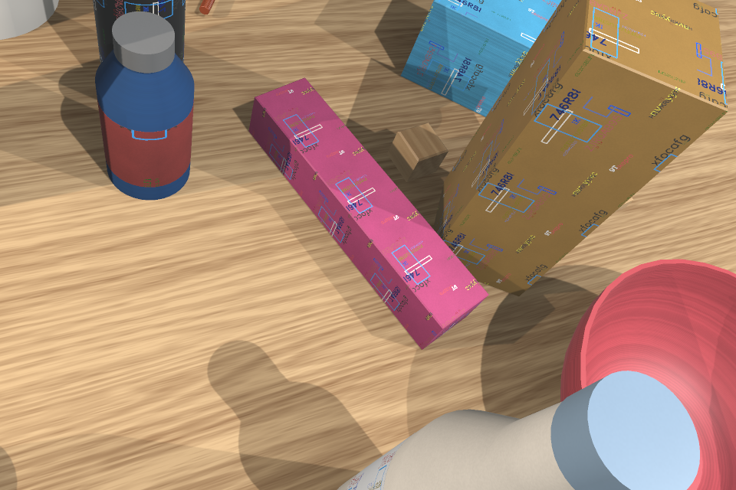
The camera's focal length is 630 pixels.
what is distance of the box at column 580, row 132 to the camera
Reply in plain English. The range from the camera to the box at column 580, row 132 is 30.8cm.
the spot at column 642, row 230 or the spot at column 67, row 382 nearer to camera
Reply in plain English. Out of the spot at column 642, row 230 and the spot at column 67, row 382, closest to the camera is the spot at column 67, row 382.
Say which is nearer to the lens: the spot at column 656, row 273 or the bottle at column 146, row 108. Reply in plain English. Between the spot at column 656, row 273 and the bottle at column 146, row 108, the one closer to the camera is the bottle at column 146, row 108.
